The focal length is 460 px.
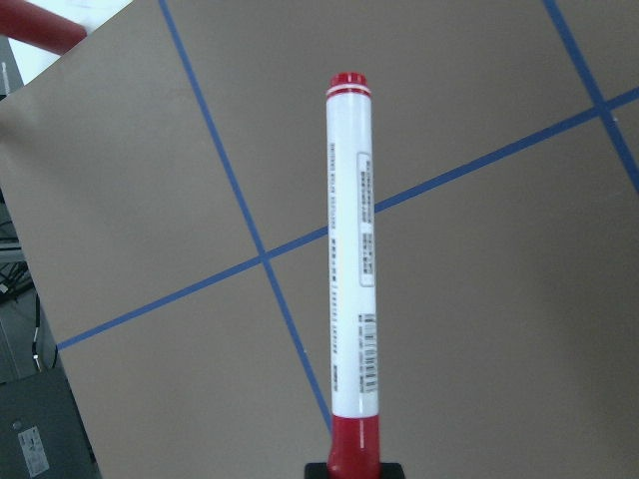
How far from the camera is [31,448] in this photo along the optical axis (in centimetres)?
140.3

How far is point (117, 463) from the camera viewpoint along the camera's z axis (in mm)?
699

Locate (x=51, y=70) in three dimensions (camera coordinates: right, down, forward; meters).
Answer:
(-0.404, -0.258, 0.695)

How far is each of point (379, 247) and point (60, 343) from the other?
1.742 feet

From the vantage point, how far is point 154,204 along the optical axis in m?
0.641

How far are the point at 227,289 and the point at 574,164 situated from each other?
16.76 inches

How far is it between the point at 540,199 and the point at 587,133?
75 mm

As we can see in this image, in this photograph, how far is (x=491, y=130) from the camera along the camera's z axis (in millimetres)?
481

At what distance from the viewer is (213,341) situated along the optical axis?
62.1cm

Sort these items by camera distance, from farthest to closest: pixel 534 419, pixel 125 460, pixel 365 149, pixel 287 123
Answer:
pixel 125 460
pixel 287 123
pixel 534 419
pixel 365 149

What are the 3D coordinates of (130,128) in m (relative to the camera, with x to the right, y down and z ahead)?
(-0.265, -0.159, 0.648)

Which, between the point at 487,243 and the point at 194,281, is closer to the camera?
the point at 487,243

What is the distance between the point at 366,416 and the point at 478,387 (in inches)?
15.87

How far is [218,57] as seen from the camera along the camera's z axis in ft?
1.939

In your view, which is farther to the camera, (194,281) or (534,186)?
(194,281)

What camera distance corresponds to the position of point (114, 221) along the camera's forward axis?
0.669 meters

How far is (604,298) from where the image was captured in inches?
17.87

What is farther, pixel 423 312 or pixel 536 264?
pixel 423 312

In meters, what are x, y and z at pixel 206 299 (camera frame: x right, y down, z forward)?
(-0.152, 0.078, 0.621)

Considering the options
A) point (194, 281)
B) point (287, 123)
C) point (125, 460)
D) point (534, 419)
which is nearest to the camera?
point (534, 419)

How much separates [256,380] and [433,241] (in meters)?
0.290

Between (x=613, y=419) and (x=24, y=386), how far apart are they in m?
1.599

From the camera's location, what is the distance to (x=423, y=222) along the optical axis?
0.511 m
